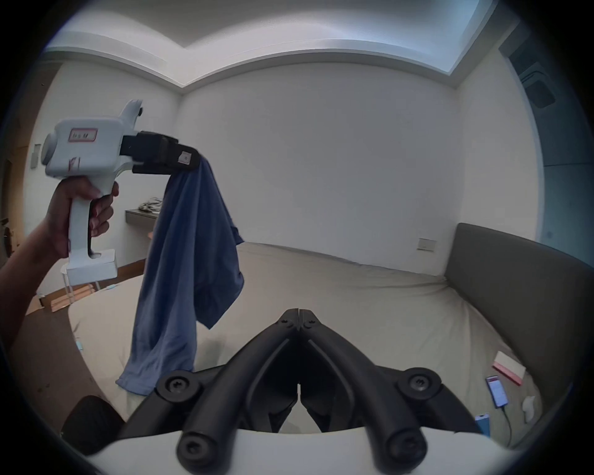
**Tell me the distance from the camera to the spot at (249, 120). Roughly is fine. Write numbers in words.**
one hundred forty-three centimetres

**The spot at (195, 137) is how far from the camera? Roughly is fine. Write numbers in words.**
one hundred sixty-two centimetres

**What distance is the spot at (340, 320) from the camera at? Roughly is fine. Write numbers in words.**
sixty-seven centimetres

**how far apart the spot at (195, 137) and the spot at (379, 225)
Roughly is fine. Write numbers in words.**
two hundred fifteen centimetres

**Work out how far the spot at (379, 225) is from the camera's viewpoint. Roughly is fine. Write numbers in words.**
one hundred thirty-one centimetres

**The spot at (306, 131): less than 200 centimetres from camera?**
yes

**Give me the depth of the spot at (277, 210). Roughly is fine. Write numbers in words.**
one hundred fifty-two centimetres

